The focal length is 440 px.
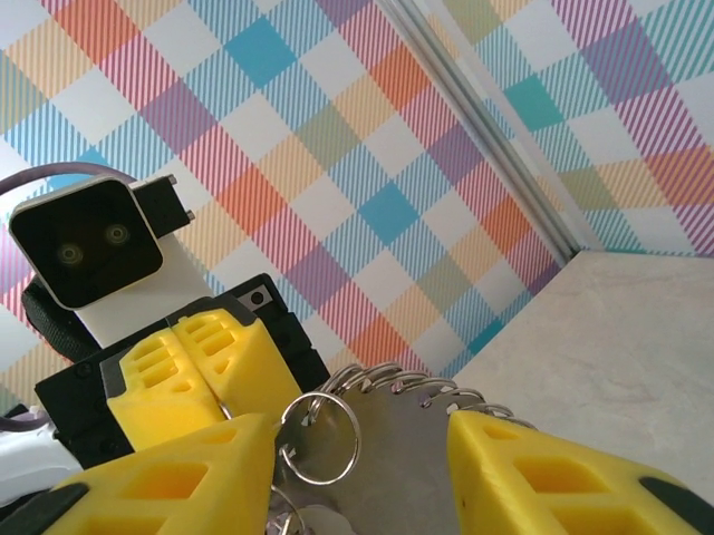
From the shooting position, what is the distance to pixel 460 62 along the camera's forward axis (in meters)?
0.77

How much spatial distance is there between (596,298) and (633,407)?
0.24 m

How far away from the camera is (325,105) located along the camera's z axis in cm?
76.2

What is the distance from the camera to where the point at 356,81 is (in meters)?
0.77

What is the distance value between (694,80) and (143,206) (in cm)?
59.2

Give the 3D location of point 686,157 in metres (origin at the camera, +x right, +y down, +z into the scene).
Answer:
(0.430, -0.143, 0.558)

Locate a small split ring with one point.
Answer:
(320,438)

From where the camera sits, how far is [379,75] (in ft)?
2.56

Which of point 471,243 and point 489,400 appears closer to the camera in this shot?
point 489,400

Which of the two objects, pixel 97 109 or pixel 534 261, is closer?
pixel 97 109

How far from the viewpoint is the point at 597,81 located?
1.915ft

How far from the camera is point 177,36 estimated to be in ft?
2.28

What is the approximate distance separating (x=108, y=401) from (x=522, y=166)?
84.7 centimetres

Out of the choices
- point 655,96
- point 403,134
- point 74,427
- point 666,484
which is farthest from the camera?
point 403,134

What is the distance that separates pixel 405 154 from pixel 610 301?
1.380 ft

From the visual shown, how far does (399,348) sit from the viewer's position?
83.1cm

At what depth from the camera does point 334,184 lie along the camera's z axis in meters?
0.78

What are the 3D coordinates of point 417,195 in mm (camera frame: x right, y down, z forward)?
(123, -137, 817)
